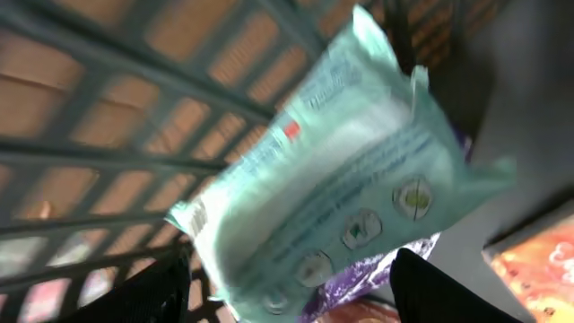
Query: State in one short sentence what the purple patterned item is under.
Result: The purple patterned item is under the pale green packet.
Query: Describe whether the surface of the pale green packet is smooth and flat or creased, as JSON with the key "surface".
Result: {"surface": "creased"}
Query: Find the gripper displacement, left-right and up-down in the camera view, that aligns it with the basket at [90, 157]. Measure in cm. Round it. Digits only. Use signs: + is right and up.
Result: -6, 3
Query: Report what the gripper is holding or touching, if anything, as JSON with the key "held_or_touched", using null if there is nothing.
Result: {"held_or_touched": "pale green packet"}
